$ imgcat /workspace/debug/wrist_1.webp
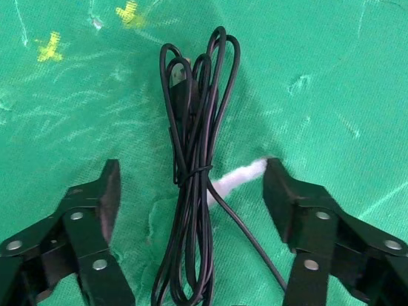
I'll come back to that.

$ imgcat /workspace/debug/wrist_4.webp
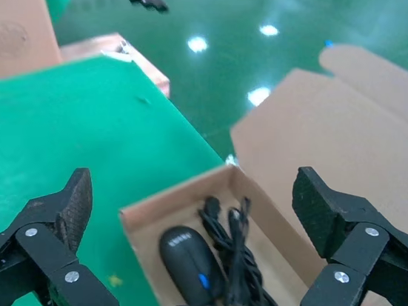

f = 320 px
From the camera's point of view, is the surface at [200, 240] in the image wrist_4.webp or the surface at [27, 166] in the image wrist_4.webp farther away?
the surface at [27, 166] in the image wrist_4.webp
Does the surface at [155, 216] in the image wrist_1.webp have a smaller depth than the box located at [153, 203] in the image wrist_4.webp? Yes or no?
yes
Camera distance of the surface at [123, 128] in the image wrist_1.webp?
16.9 centimetres
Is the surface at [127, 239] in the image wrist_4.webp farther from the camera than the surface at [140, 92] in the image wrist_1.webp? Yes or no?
yes
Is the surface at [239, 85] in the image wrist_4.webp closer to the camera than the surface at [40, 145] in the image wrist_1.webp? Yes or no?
no
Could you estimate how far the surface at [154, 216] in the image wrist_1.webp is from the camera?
17.0 centimetres
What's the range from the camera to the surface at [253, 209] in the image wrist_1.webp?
17.8 centimetres
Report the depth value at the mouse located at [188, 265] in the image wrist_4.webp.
37.9 centimetres
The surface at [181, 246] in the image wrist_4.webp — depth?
38.9 centimetres
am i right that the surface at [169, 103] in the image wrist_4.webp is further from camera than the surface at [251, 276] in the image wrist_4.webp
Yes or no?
yes
